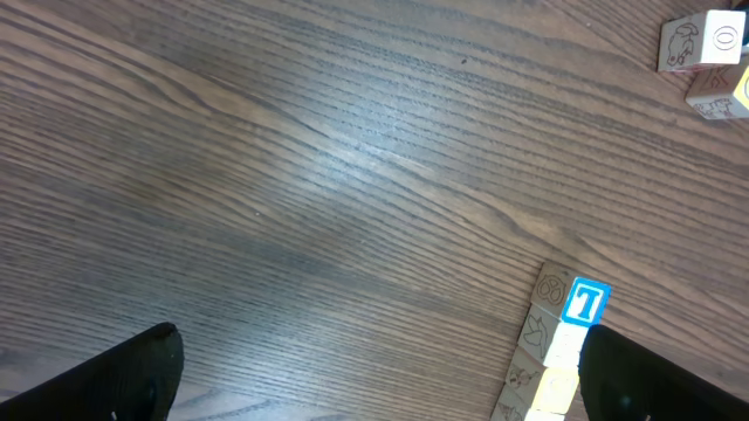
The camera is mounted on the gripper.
Q1. Compared with the jaws, is the pale wooden cube near 700,36 on the left or the right?
[1] left
[2] right
A1. [2] right

Q2. Homework: in the wrist camera image, how far above or below the gripper axis is the pale wooden cube near 700,36?
[1] up: 7 cm
[2] down: 7 cm
A2. [1] up: 7 cm

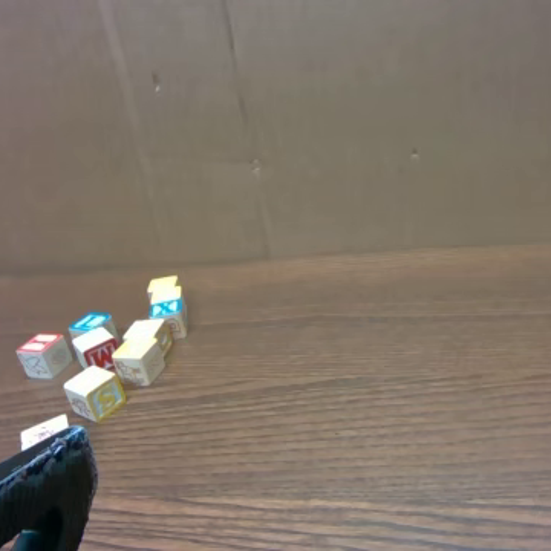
Q3. Compared with the jaws, is the pale wooden cube near 95,391 on the left or the right?
[1] left
[2] right
A3. [1] left

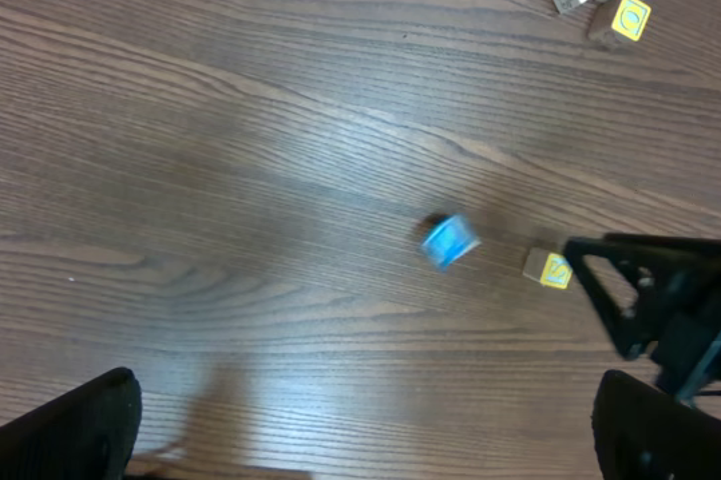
Q4. Compared with the jaws, is the block near 547,268 on the left or the right?
[1] right
[2] left
A4. [1] right

